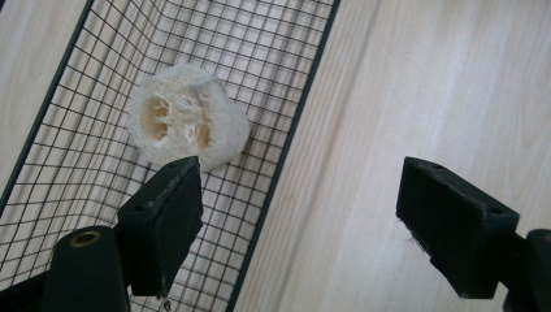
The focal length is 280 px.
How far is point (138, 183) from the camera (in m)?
0.236
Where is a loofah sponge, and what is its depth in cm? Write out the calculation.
Position in the image: (189, 122)
Edge pixels: (151, 77), (218, 166)
Apparent span = √((218 − 151)² + (166 − 77)²) = 111 px
Physical span ≈ 6.0 cm
Distance from the camera = focal length × physical span / apparent span = 280 × 6.0 / 111 = 15.1 cm
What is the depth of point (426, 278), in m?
0.218
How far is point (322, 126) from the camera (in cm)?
23.3
